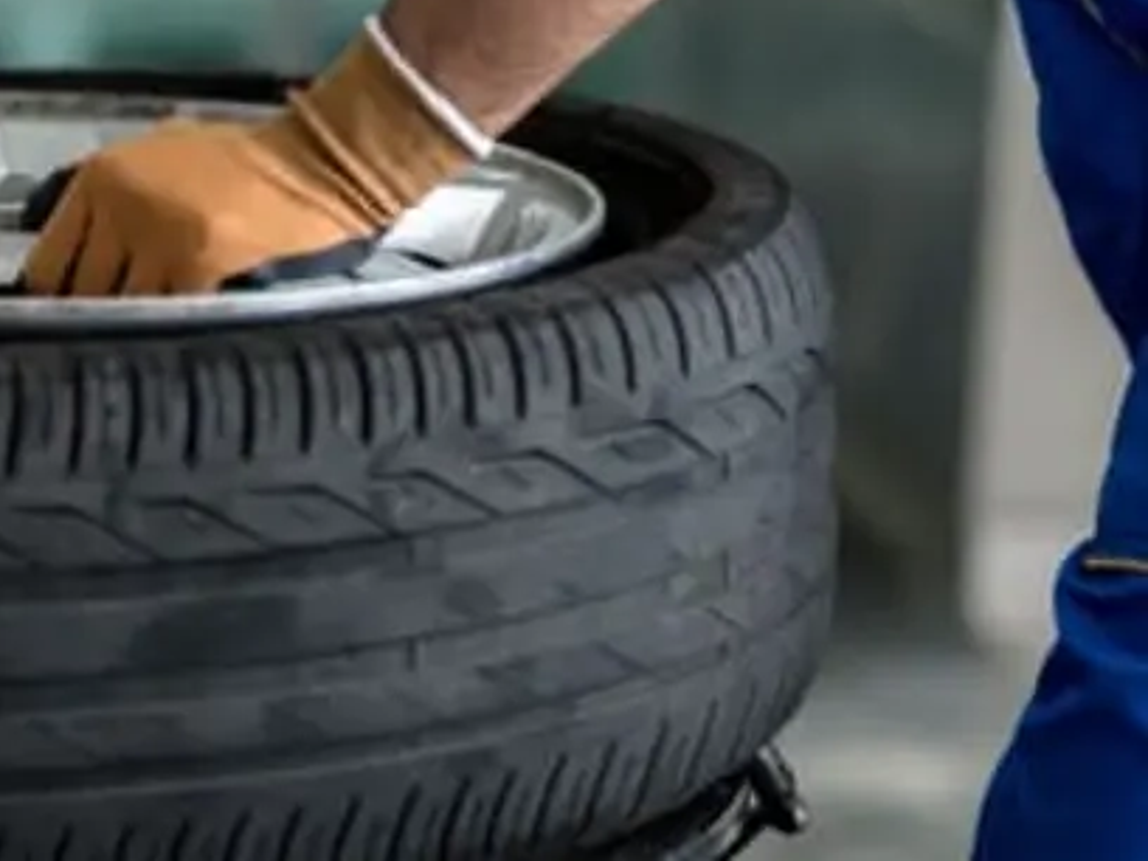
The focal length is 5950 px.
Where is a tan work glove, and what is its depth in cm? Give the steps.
Pixel: (254, 187)
Edge pixels: (23, 271), (462, 119)
Apparent span = √((462 − 23)² + (271 − 119)²) = 465 px
Physical span ≈ 18.0 cm
Distance from the camera = focal length × physical span / apparent span = 5950 × 18.0 / 465 = 230.3 cm
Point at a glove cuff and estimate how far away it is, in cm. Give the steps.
Pixel: (384, 128)
Edge pixels: (327, 68), (440, 184)
Apparent span = √((440 − 327)² + (184 − 68)²) = 162 px
Physical span ≈ 6.3 cm
Distance from the camera = focal length × physical span / apparent span = 5950 × 6.3 / 162 = 231.4 cm
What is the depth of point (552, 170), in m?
2.497
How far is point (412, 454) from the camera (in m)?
2.114
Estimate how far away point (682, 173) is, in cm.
246.6
